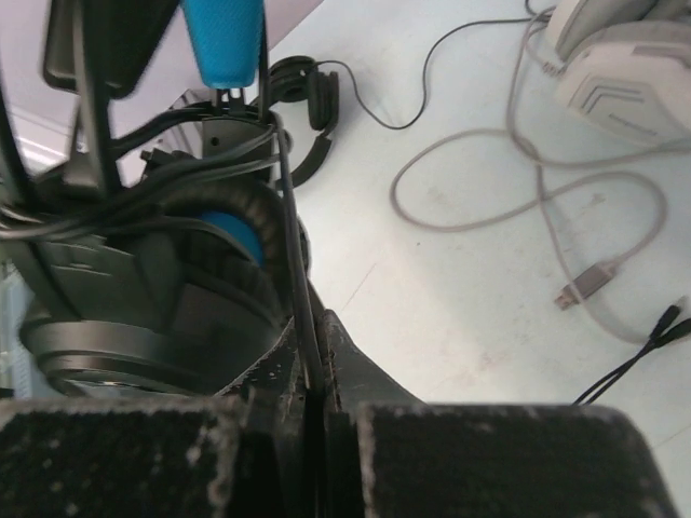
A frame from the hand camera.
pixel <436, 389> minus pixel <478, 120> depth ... -7.6 cm.
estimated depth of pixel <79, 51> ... 11.5 cm.
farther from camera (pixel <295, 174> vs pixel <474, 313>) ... Pixel <295, 174>.
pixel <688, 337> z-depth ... 35.4 cm.
